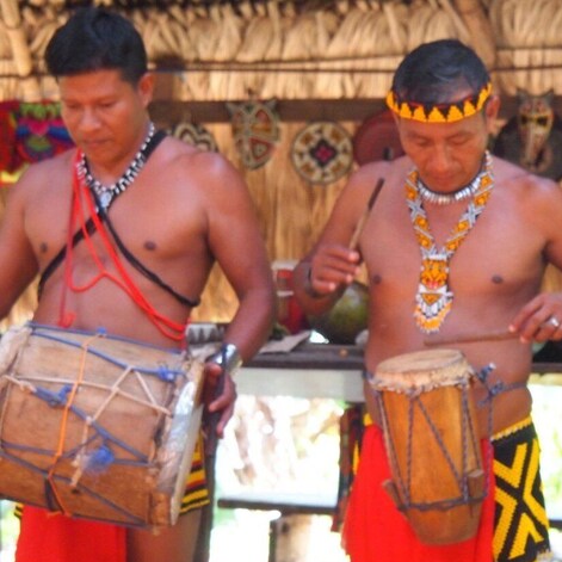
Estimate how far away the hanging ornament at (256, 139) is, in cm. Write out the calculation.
Edge pixels: (253, 100), (253, 170)
True size ≈ 30.0 cm
Apparent size = 170 - 100 = 70 px
Focal length ≈ 1600 px
Depth = focal length × true size / apparent size = 1600 × 30.0 / 70 = 685.7 cm
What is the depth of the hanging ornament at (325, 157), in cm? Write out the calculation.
Edge pixels: (321, 122), (321, 186)
True size ≈ 27.3 cm
Apparent size = 186 - 122 = 64 px
Depth = focal length × true size / apparent size = 1600 × 27.3 / 64 = 682.5 cm
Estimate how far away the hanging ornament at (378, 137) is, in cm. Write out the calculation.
Edge pixels: (375, 112), (389, 160)
True size ≈ 20.6 cm
Apparent size = √((389 - 375)² + (160 - 112)²) = 50 px
Depth = focal length × true size / apparent size = 1600 × 20.6 / 50 = 659.2 cm
